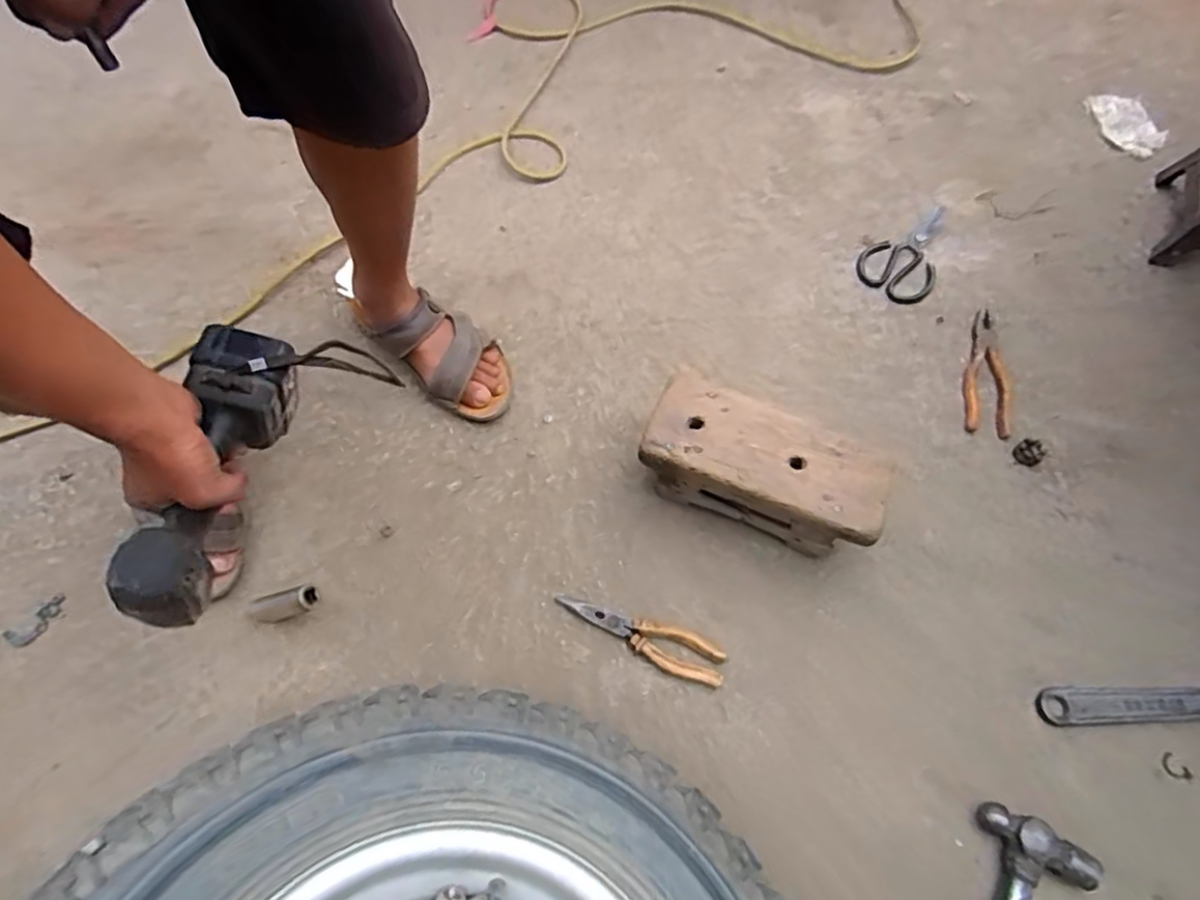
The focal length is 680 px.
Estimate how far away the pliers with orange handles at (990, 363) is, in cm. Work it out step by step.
Opposite edges: (977, 311), (977, 431)
Actual size across the view ≈ 15.9 cm
Size in pixels = 431 - 311 = 120 px
Depth = focal length × actual size / size in pixels = 680 × 15.9 / 120 = 90.1 cm
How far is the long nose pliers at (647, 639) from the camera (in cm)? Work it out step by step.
Opposite edges: (555, 603), (726, 653)
Actual size across the view ≈ 19.4 cm
Size in pixels = √((726 - 555)² + (653 - 603)²) = 178 px
Depth = focal length × actual size / size in pixels = 680 × 19.4 / 178 = 74.1 cm
